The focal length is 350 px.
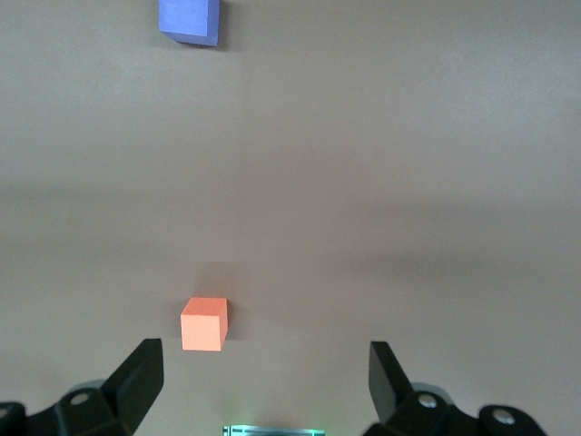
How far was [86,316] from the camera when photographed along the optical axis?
603 mm

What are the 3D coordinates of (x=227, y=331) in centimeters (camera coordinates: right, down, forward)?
(-11.4, 19.6, 61.0)

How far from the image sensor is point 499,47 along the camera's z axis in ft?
1.590

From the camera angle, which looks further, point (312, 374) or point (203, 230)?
point (312, 374)

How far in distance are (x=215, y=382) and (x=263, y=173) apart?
396 mm

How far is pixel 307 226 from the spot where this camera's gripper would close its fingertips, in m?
0.397

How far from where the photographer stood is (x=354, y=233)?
0.559 meters

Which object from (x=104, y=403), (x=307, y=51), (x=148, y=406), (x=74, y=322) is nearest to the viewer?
(x=104, y=403)

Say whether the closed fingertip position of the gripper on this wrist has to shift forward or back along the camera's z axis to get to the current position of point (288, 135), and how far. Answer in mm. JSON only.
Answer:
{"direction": "forward", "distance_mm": 355}

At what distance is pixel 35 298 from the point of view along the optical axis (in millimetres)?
594

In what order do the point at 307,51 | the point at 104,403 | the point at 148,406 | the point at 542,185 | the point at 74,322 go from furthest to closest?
the point at 74,322, the point at 542,185, the point at 307,51, the point at 148,406, the point at 104,403

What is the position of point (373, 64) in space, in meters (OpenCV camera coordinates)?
(0.113, -0.218, 0.491)

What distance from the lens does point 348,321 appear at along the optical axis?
602 millimetres

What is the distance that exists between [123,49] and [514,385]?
0.852 m

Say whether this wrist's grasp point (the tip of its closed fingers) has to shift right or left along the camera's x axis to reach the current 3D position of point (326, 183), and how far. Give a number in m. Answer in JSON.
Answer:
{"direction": "right", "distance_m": 0.062}

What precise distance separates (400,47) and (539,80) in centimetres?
20.6

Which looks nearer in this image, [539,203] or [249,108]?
[249,108]

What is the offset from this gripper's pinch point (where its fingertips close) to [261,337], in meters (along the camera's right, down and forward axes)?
(-0.043, 0.146, 0.449)

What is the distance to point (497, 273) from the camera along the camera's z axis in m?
0.576

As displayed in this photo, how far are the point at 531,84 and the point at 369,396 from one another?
0.576 meters

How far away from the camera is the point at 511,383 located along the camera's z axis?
0.634 metres

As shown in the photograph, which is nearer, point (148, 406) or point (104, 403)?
point (104, 403)

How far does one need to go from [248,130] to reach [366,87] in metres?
0.180

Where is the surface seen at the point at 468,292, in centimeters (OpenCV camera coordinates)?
(29.5, 12.3, 58.6)

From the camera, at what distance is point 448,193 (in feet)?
1.773

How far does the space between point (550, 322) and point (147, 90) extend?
29.66 inches

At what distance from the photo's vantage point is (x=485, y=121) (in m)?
0.512
